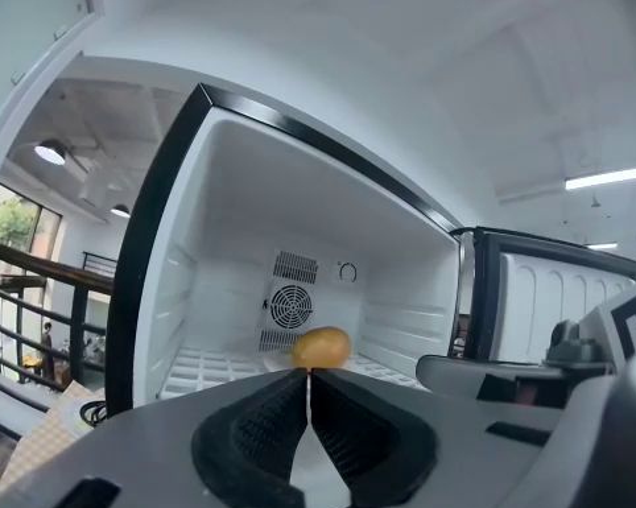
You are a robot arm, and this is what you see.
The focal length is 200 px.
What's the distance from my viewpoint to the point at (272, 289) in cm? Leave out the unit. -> 35.2
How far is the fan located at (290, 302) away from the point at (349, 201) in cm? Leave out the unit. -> 22.0
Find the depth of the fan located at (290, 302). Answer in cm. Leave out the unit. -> 36.5
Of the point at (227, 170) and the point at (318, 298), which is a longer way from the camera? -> point at (318, 298)
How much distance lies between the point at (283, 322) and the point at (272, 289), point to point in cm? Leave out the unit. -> 6.6
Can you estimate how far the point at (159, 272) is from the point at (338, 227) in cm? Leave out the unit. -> 25.8
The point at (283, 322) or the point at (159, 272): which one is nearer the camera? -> point at (159, 272)
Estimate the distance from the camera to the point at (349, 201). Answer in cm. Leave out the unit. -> 23.8
